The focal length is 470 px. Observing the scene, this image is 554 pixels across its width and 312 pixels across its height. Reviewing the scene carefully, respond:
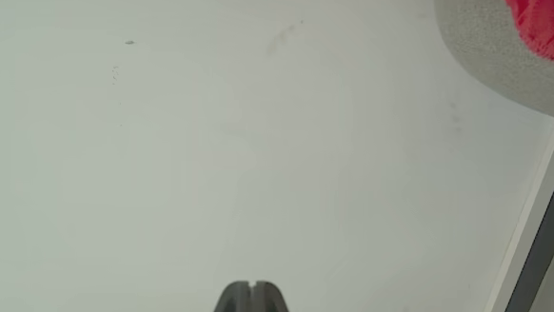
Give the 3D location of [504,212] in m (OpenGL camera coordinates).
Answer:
(0.301, -0.075, -0.626)

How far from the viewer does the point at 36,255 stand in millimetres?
578

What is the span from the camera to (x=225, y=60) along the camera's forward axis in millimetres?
546

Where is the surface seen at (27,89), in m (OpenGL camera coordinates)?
(-0.281, 0.073, -0.532)

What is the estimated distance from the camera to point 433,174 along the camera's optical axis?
0.603 metres

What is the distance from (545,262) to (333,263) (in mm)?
302

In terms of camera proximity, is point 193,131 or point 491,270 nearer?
point 193,131

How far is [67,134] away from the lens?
54.7cm

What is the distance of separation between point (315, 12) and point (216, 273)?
0.335 metres

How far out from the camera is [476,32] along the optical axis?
0.341m

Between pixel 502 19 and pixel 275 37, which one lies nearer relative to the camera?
pixel 502 19

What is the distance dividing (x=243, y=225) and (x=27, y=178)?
26.9 centimetres

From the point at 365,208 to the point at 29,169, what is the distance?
41.8 centimetres

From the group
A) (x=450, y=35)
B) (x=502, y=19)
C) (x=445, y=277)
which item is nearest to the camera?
(x=502, y=19)

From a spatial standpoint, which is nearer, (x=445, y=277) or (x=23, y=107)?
(x=23, y=107)

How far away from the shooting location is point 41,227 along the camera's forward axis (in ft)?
1.871

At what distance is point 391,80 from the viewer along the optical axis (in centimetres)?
57.0

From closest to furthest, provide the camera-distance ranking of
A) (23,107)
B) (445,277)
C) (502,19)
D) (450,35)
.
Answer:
1. (502,19)
2. (450,35)
3. (23,107)
4. (445,277)

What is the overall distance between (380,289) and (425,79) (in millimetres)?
280

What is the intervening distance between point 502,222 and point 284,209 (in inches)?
11.71

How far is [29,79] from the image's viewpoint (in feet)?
1.736

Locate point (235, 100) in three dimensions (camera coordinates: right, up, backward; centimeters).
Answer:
(-5.0, 6.1, -55.7)

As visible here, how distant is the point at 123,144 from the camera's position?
556 mm
